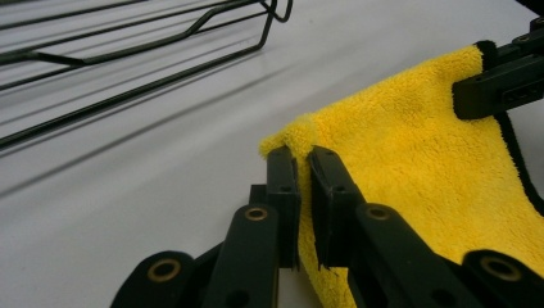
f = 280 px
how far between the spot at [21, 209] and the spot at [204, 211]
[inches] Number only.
3.1
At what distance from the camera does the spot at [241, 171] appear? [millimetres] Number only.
158
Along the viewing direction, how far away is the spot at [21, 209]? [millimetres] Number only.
123
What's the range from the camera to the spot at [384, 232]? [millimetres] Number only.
62
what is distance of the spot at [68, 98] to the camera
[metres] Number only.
0.156
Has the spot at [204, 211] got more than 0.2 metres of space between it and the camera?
no
